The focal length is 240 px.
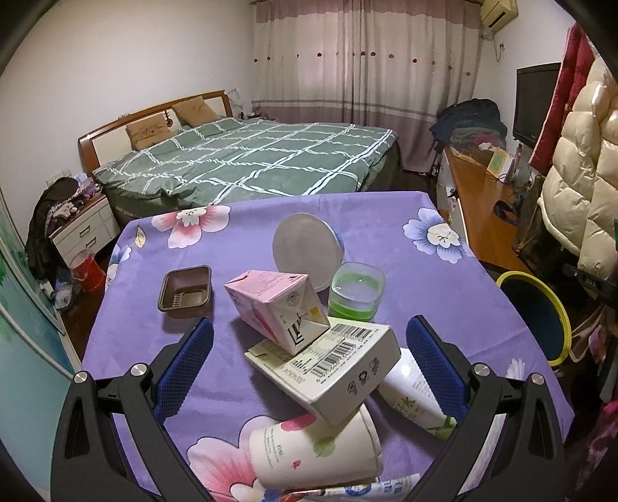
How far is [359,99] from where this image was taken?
241.4 cm

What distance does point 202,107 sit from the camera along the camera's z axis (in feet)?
6.772

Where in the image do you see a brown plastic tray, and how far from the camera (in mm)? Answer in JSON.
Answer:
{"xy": [185, 292], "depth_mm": 292}

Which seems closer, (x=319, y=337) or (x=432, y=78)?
(x=319, y=337)

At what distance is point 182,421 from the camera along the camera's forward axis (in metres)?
0.163

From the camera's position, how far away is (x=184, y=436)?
152mm

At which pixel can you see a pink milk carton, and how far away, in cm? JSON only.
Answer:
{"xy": [276, 307], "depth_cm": 15.6}

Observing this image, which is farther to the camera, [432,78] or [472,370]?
[432,78]

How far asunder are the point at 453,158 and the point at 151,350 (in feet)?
6.316

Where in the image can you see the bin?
(541,317)

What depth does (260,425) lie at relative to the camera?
0.170m

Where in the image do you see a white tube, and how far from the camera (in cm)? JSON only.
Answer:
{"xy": [417, 398], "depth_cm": 14.4}

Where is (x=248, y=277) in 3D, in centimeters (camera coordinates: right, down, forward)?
(-5.8, 2.3, 23.3)

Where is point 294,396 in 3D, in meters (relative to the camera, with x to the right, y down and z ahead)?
(-0.007, 0.089, 0.131)

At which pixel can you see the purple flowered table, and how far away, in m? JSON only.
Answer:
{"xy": [128, 332], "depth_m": 0.235}

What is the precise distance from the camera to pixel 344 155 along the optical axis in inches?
47.76

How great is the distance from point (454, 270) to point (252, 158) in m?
1.245

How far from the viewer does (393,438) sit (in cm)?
15.4

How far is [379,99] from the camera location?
7.591ft

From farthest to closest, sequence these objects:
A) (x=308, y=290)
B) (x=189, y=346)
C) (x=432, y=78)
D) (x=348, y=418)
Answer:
1. (x=432, y=78)
2. (x=308, y=290)
3. (x=348, y=418)
4. (x=189, y=346)

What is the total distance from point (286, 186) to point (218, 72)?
259.6 cm

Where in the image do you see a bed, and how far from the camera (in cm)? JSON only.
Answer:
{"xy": [247, 158], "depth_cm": 127.6}

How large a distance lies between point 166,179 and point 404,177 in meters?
2.438
